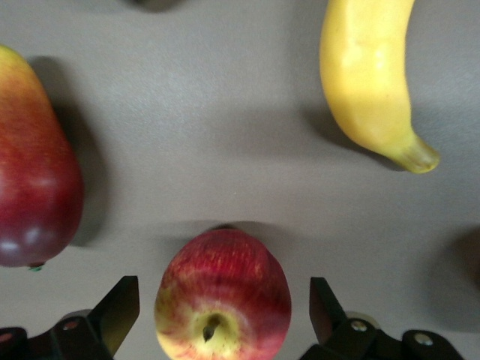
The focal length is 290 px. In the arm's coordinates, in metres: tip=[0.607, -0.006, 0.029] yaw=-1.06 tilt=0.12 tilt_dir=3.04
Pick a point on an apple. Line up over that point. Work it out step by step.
Apple: at (223, 296)
Going straight down, the gripper lands at: (224, 293)
Error right in the image ≈ 0.003 m
Error up in the image ≈ 0.016 m
Image right, in the arm's axes = (cos(yaw), sin(yaw)) = (cos(-1.06), sin(-1.06)) = (0.489, -0.872)
Image up, in the arm's axes = (-sin(yaw), cos(yaw)) = (0.872, 0.489)
Move = error right * image right + error up * image up = 0.003 * (0.489, -0.872) + 0.016 * (0.872, 0.489) = (0.015, 0.005) m
Target = tip + move = (0.607, -0.006) + (0.015, 0.005) = (0.622, -0.001) m
Length of the move = sqrt(0.015^2 + 0.005^2) = 0.016 m
Lined up already (within 0.02 m)? 0.016 < 0.02, so yes
